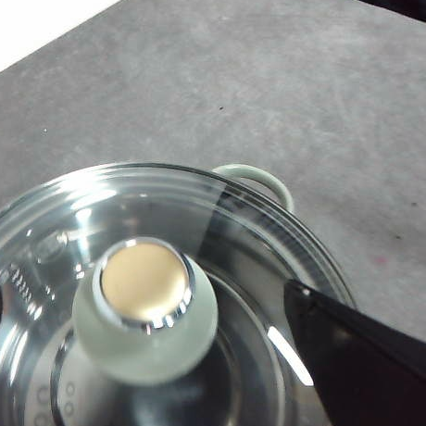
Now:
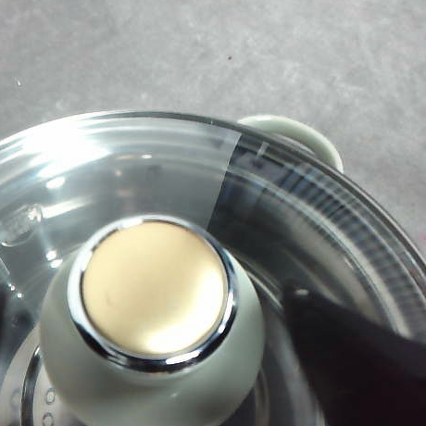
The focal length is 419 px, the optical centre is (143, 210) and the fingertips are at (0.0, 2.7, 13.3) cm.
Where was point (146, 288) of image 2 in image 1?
[140, 282]
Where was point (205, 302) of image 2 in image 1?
[174, 290]
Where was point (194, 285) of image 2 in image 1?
[168, 281]
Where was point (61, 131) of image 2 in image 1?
[84, 177]
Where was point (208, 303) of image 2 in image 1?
[176, 291]
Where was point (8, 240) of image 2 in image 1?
[43, 257]
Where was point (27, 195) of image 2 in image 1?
[59, 224]
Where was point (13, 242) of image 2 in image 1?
[46, 259]
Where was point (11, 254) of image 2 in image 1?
[46, 266]
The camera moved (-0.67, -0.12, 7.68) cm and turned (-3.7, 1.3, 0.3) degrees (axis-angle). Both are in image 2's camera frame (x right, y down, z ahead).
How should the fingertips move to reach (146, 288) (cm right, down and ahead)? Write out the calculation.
In image 1: (140, 282)
Lens distortion: small
Without the rotation = (140, 282) rotated by (3.7, -1.3, -0.3) degrees = (131, 254)
Shift in y = 254 - 288 = -34 px
Pixels from centre = 254 - 210 = 44 px
Depth = (focal length * move down - pixels from centre * move ahead) / shift = (419 * (-0.12) - 44 * 7.68) / (-34) = (-50.28 - 337.92) / (-34) = -388.2 / (-34) = 11.4 cm
Right of the camera = (x - centre x) * depth / focal length = (146 - 143) * 11.4 / 419 = 0.1 cm
Down from the camera = (y - centre y) * depth / focal length = (288 - 210) * 11.4 / 419 = 2.1 cm
Offset = (right, down, depth) - fingertips = (0.1, 2.1, 11.4) - (0.0, 2.7, 13.3) = (0.1, -0.6, -1.9) cm
If I closed now, would that point be between the fingertips? maybe
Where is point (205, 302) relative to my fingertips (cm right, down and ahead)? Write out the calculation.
In image 1: (174, 290)
Lens distortion: small
Without the rotation = (174, 290) rotated by (3.7, -1.3, -0.3) degrees = (165, 262)
Shift in x = 165 - 205 = -40 px
Pixels from centre = 165 - 143 = 22 px
Depth = (focal length * move right - pixels from centre * move ahead) / shift = (419 * (-0.67) - 22 * 7.68) / (-40) = (-280.73 - 168.96) / (-40) = -449.69 / (-40) = 11.2 cm
Right of the camera = (x - centre x) * depth / focal length = (205 - 143) * 11.2 / 419 = 1.7 cm
Down from the camera = (y - centre y) * depth / focal length = (302 - 210) * 11.2 / 419 = 2.5 cm
Offset = (right, down, depth) - fingertips = (1.7, 2.5, 11.2) - (0.0, 2.7, 13.3) = (1.7, -0.2, -2.1) cm
If I closed now, would that point be between the fingertips? yes
